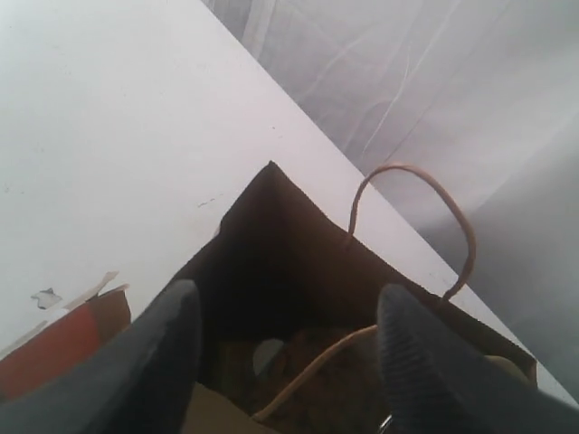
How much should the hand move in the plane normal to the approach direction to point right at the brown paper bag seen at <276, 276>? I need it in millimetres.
7mm left, then 111mm down

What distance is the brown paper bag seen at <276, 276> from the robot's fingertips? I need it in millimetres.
238mm

